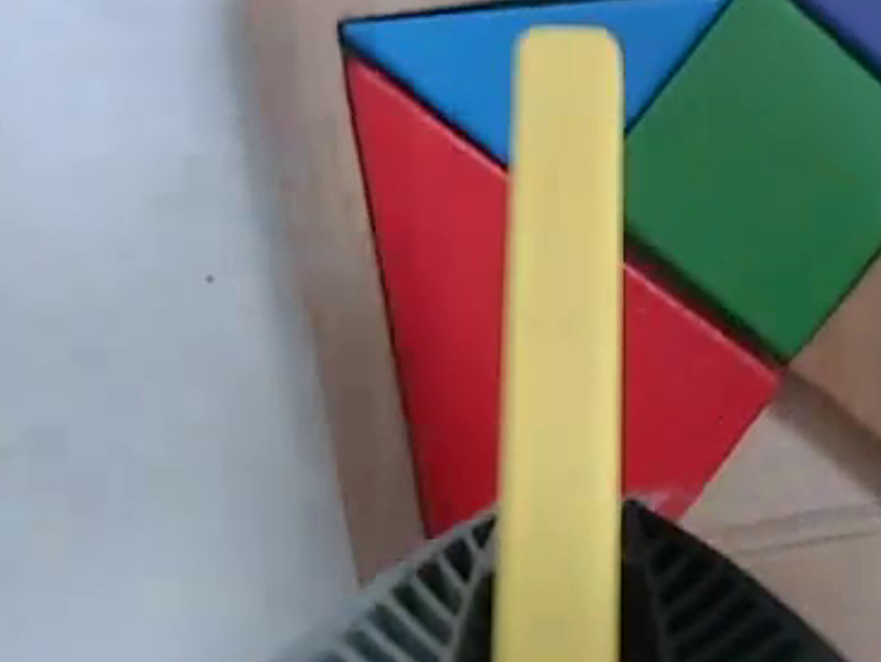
camera fixed. does the green square at pixel (781, 162) move left or right to get centred horizontally?
Answer:
left
Measured against the green square at pixel (781, 162), does the light blue triangle at pixel (451, 58) sit left or right in the frame?
Answer:
left
Using the red triangle at pixel (441, 285) as the anchor, say whether the green square at pixel (781, 162) is right or left of it in the image.
Answer:
right
Compared with the green square at pixel (781, 162), which side is the square wooden tray at pixel (340, 251) on in the image, left or right?
Answer:
left
In terms of width, is the green square at pixel (781, 162) larger than 1.5 centimetres? Yes or no?
Answer:
Yes
